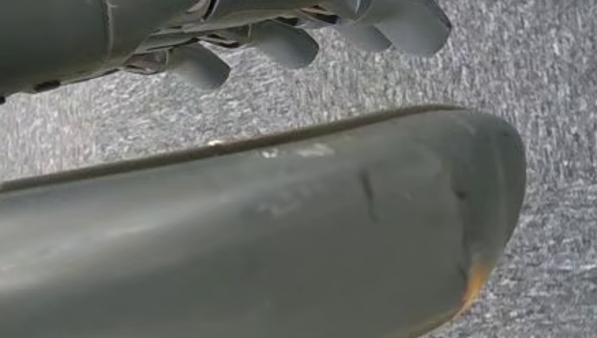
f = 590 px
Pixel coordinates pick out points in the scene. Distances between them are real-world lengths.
- pixel 571,145 / pixel 207,113 distance: 0.455 m.
- estimated depth of pixel 571,145: 0.546 m.
- how much farther pixel 96,115 is than pixel 432,97: 0.313 m.
- spatial distance pixel 112,120 to pixel 96,115: 0.042 m.
